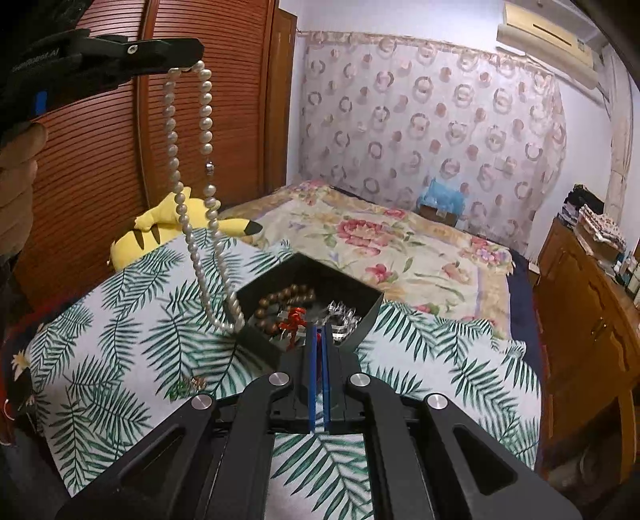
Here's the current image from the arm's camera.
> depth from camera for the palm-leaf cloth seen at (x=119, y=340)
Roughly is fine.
Depth: 10 inches.
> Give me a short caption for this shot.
Pearl-like strand hanging over a jewellery box
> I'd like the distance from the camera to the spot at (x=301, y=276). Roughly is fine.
That's 13 inches.
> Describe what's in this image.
A bedroom with a floral-covered bed behind a palm-leaf cloth, where a black box of beads and jewellery sits while a pearl-like strand hangs from a second gripper at the upper left.
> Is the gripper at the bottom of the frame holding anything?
No, it looks empty
